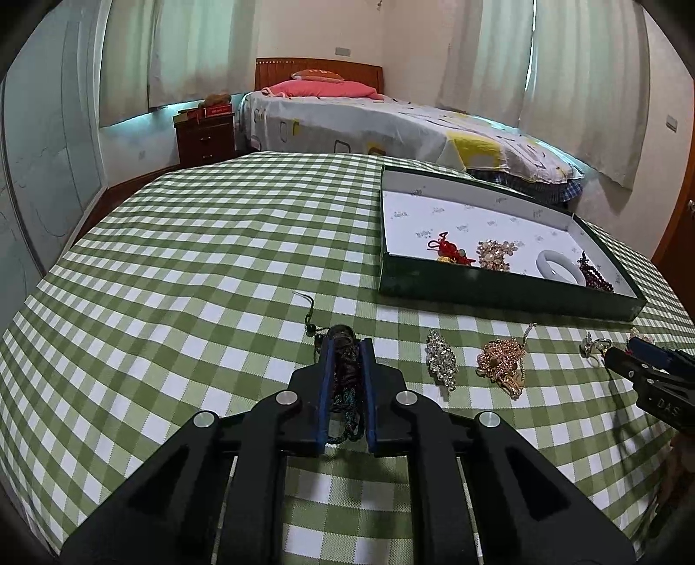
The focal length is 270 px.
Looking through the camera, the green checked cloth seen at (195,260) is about 20.4 cm away.
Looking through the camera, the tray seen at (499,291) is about 17.3 cm away.
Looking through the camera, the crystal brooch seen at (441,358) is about 14.3 cm away.
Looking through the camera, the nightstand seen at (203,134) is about 154.2 cm away.
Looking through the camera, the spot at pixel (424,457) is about 5.3 cm away.
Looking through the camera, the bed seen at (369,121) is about 67.6 cm away.
